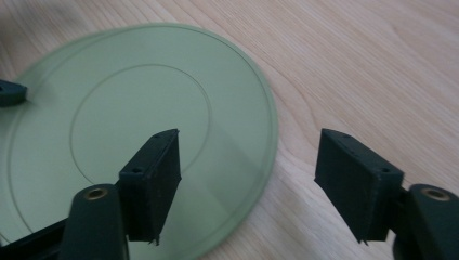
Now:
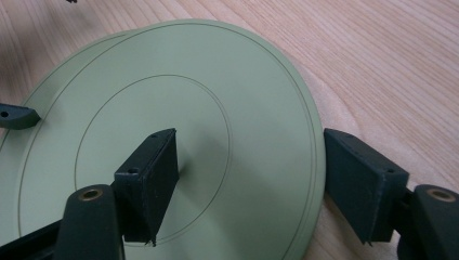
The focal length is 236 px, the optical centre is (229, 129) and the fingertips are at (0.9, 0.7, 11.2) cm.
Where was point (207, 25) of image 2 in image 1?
[196, 29]
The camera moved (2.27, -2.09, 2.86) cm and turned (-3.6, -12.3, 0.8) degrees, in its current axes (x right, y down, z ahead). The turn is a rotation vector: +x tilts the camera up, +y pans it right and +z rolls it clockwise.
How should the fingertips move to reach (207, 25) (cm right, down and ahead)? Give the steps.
In image 1: (196, 29)
Lens distortion: small
Without the rotation = (196, 29) rotated by (3.6, 12.3, -0.8) degrees = (245, 12)
Parallax in x = 245 - 207 = 38 px
Pixels from centre = 245 - 229 = 16 px
Depth = (focal length * move right - pixels from centre * move ahead) / parallax = (236 * 2.27 - 16 * 2.86) / 38 = (535.72 - 45.76) / 38 = 489.96 / 38 = 12.9 cm
Right of the camera = (x - centre x) * depth / focal length = (207 - 229) * 12.9 / 236 = -1.2 cm
Down from the camera = (y - centre y) * depth / focal length = (25 - 129) * 12.9 / 236 = -5.7 cm
Offset = (right, down, depth) - fingertips = (-1.2, -5.7, 12.9) - (0.9, 0.7, 11.2) = (-2.1, -6.4, 1.7) cm
Would the fingertips close on that exact spot? no
